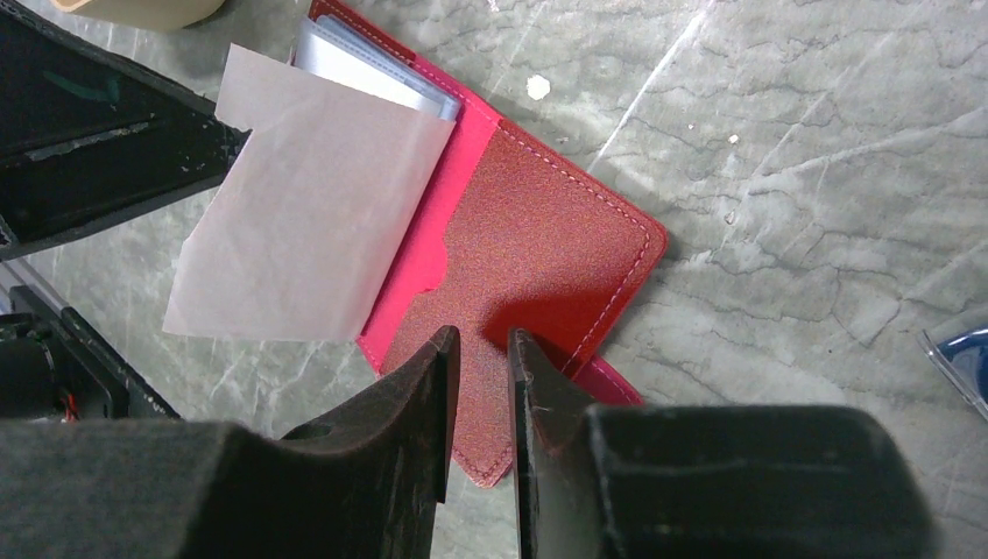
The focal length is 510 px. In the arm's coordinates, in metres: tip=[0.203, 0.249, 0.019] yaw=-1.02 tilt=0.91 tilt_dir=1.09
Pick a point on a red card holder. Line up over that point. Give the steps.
Red card holder: pixel (529, 255)
Where the gripper would land: (500, 334)
Error right in the image ≈ 0.011 m
Error up in the image ≈ 0.025 m
Image right, in the arm's axes = (cos(yaw), sin(yaw)) = (cos(-1.02), sin(-1.02)) = (0.523, -0.852)
Image up, in the arm's axes = (-sin(yaw), cos(yaw)) = (0.852, 0.523)
Move = error right * image right + error up * image up = 0.011 * (0.523, -0.852) + 0.025 * (0.852, 0.523) = (0.027, 0.004) m
Goal = tip + move = (0.203, 0.249) + (0.027, 0.004) = (0.230, 0.253) m
Length of the move = sqrt(0.027^2 + 0.004^2) = 0.027 m
Lined up already (within 0.02 m)? 0.027 >= 0.02, so no
